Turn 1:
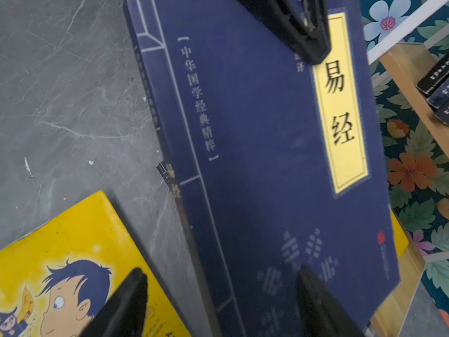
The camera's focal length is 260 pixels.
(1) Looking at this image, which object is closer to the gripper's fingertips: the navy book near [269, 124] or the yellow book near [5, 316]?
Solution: The navy book
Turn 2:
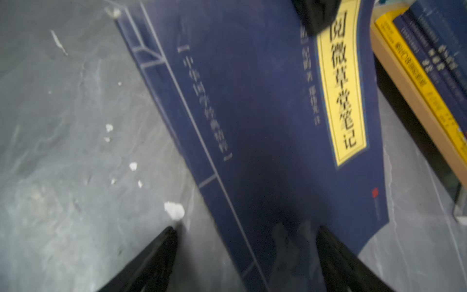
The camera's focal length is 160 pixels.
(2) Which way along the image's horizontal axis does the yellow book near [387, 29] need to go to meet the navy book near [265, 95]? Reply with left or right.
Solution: Left
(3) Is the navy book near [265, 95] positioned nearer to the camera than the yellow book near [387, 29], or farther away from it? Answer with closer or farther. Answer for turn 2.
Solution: Closer
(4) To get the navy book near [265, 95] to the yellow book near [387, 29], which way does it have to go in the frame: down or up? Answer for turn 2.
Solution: Up
